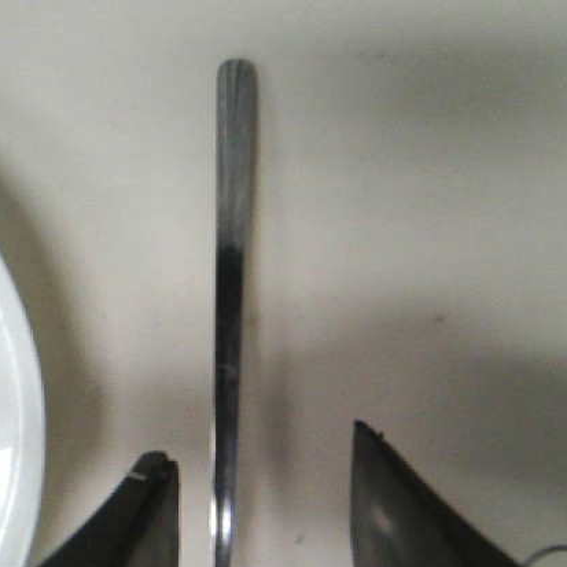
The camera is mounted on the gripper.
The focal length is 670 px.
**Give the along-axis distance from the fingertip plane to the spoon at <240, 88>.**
7.8 centimetres

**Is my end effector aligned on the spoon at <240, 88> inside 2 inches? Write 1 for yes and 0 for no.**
0

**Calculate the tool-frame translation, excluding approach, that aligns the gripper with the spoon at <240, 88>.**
left by 0.7 centimetres / up by 6.4 centimetres

